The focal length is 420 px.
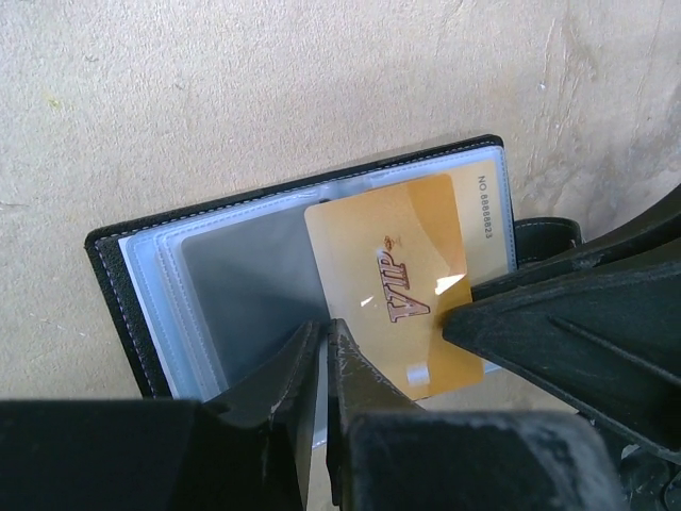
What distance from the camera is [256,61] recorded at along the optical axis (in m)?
0.14

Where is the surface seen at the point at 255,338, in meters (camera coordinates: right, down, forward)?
(-0.031, 0.027, 0.142)

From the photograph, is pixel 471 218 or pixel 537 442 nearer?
pixel 537 442

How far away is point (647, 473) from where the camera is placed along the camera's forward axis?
9.98 inches

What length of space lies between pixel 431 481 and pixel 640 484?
0.31 meters

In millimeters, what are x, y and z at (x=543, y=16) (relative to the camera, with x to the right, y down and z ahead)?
(87, -107, 180)

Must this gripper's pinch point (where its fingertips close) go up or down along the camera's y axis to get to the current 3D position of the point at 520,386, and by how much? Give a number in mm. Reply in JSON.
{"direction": "down", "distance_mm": 41}

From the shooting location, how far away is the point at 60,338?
13.1cm

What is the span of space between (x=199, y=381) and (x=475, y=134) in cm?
14.6

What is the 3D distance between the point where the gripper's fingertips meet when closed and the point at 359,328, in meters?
0.01

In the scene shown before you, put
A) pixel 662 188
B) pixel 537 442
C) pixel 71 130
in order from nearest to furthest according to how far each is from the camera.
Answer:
1. pixel 537 442
2. pixel 71 130
3. pixel 662 188

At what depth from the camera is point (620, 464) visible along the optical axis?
24.9 centimetres

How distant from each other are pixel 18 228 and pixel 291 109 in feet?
0.30

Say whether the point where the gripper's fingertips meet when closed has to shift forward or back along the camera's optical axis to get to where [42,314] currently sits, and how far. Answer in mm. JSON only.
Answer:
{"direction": "back", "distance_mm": 21}

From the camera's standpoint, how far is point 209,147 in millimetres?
138

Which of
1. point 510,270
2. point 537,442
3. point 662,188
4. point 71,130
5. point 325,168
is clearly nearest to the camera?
point 537,442

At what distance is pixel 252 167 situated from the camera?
0.14m

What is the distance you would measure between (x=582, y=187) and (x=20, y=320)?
0.24 metres

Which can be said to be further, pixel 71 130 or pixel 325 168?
pixel 325 168

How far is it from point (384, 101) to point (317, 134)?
3.0 cm

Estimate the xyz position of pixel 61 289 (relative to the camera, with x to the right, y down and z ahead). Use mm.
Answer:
(-89, 9, 129)

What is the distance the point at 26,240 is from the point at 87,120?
0.04 m

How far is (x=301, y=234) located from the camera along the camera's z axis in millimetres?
144

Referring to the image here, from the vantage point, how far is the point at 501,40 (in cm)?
17.4

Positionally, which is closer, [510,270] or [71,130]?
[71,130]

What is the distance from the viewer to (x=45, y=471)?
0.097ft

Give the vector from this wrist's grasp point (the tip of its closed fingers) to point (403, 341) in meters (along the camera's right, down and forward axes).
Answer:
(0.030, 0.006, 0.009)
